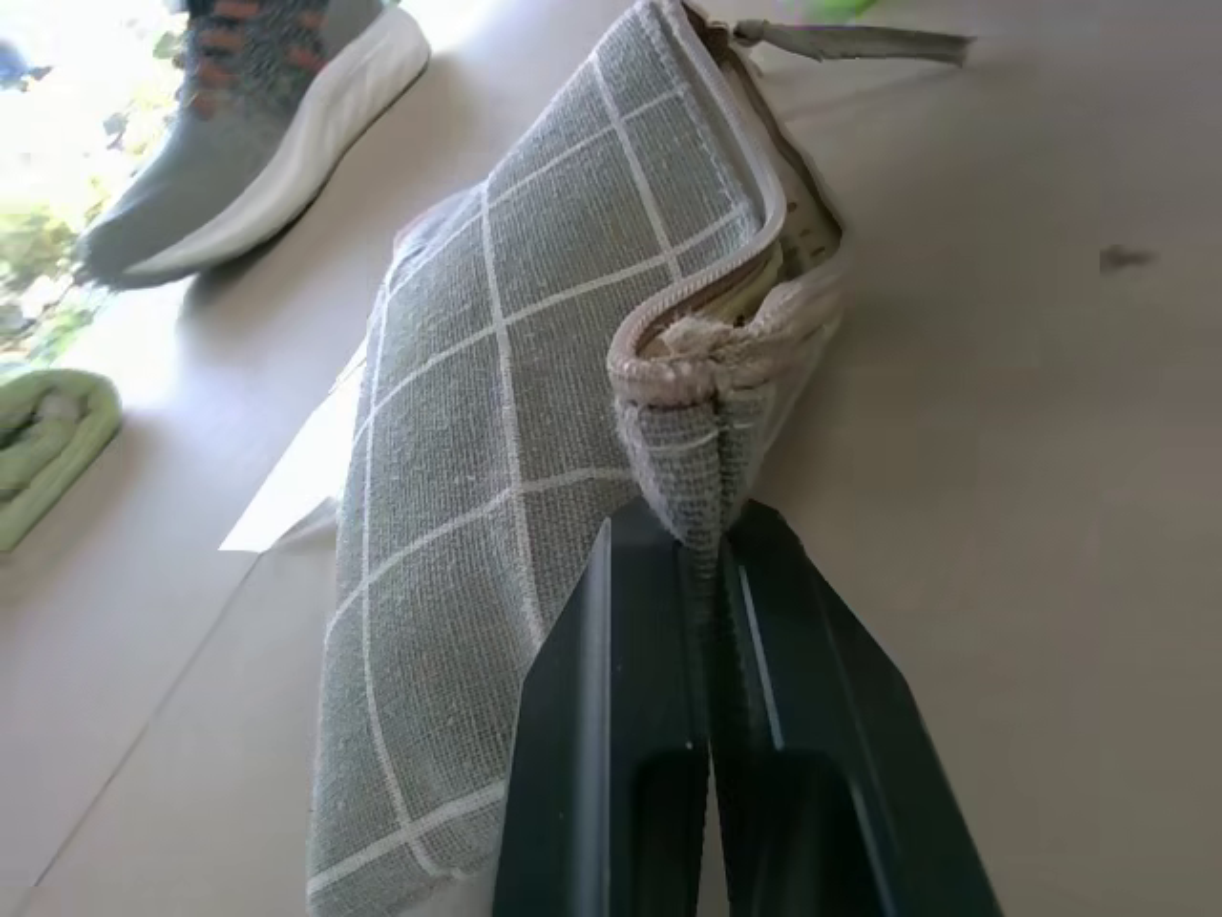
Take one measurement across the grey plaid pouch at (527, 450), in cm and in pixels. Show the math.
Physical size ≈ 16.7 cm
Endpoints: (311, 852), (740, 56)
Size in pixels = √((740 - 311)² + (852 - 56)²) = 904 px
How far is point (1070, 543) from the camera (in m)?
0.109
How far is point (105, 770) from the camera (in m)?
0.202
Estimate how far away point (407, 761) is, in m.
0.116
